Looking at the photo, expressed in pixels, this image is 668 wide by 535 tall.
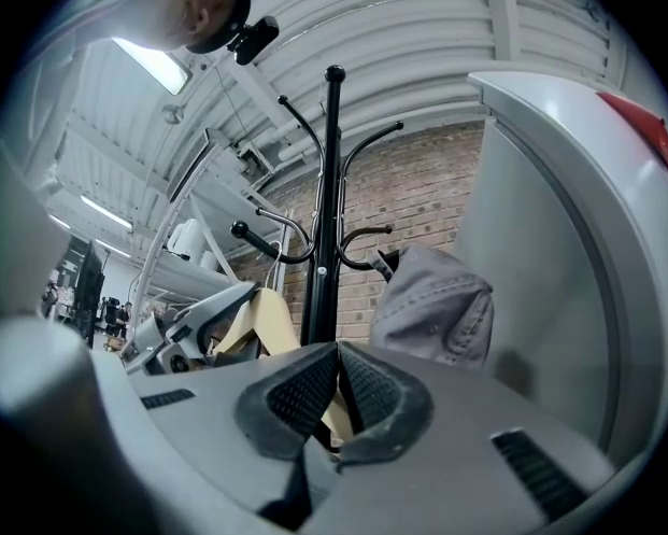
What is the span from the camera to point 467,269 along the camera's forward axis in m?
0.123

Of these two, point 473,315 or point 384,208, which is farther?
point 384,208

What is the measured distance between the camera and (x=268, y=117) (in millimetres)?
1136

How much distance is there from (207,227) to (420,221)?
95.1cm

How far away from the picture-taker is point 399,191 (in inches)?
32.68

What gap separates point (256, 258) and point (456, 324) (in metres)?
1.356

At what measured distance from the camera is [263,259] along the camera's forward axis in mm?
1198

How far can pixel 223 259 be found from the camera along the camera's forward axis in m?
0.607

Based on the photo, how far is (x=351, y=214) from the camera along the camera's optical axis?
0.934m

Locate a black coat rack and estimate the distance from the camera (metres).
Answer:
[330,207], 0.230 metres

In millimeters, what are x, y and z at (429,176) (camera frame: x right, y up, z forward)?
(546, 519, 770)

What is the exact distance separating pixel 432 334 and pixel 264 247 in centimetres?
20.8

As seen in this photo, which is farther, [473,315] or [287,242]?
[287,242]

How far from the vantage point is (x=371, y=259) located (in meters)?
0.208

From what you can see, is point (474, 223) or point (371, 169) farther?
point (371, 169)

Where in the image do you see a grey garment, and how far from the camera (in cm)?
(432, 304), 11.4 cm

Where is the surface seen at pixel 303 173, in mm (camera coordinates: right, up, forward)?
(-287, 885, 1393)

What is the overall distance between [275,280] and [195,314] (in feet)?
2.554

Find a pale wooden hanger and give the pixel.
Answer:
[266, 325]

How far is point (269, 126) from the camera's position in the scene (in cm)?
122.2
